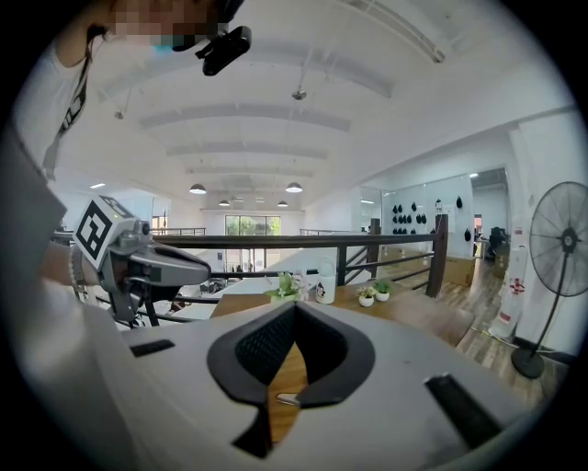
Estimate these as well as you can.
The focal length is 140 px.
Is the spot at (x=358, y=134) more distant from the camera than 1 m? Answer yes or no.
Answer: Yes
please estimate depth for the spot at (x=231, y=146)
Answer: About 3.68 m
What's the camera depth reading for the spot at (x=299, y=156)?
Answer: About 4.27 m
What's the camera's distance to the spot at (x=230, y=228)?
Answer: About 5.57 m
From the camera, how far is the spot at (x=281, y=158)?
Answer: About 4.36 m
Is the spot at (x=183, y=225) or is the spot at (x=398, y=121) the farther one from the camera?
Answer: The spot at (x=183, y=225)
